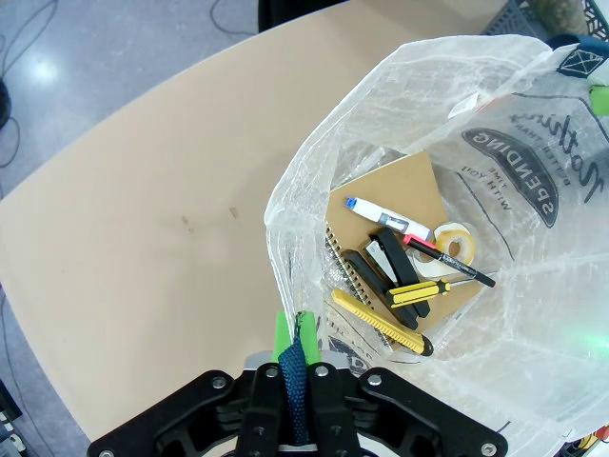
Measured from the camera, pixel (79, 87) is 125.3 cm away.
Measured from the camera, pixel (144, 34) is 126.4 cm away.
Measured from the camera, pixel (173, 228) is 38.9 cm away.
